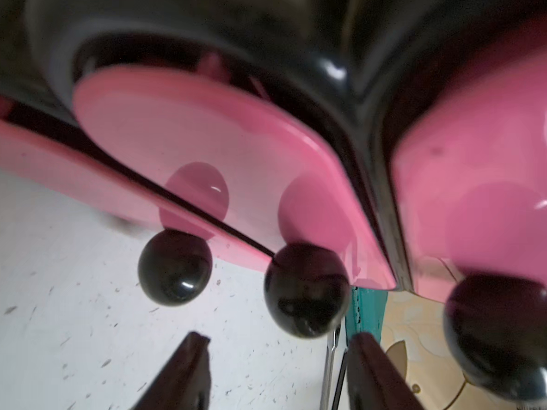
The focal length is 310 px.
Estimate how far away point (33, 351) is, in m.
0.12
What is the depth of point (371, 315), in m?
0.53
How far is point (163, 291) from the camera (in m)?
0.12
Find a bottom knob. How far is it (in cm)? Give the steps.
Position in the image: (163, 278)
Opposite edges: (140, 258), (208, 279)
Apparent span = √((208 − 140)² + (279 − 258)²) = 71 px
Real span ≈ 2.8 cm
Depth = focal length × real span ÷ apparent span = 310 × 2.8 ÷ 71 = 12.2 cm
